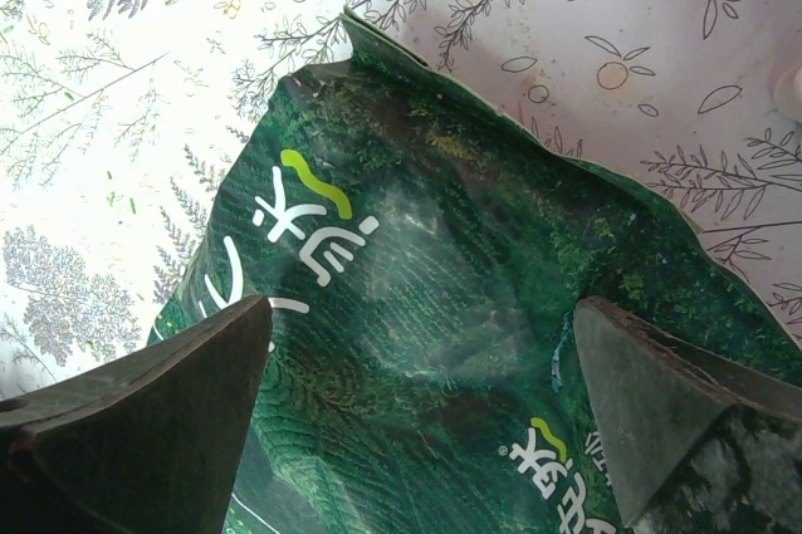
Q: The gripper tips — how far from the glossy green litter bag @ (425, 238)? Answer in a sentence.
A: The straight-line distance between the gripper tips and the glossy green litter bag @ (425, 238) is 21 millimeters.
